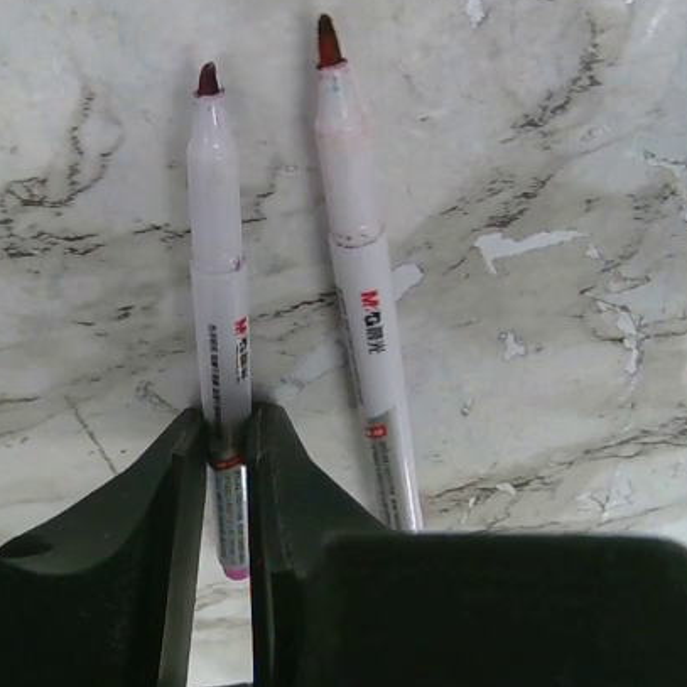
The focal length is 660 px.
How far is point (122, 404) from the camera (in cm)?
14.6
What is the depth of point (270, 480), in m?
0.10
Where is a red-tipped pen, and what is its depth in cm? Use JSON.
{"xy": [363, 311], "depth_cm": 12.4}
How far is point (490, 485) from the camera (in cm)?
17.1
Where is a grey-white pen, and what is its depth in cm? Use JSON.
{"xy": [220, 277], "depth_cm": 11.7}
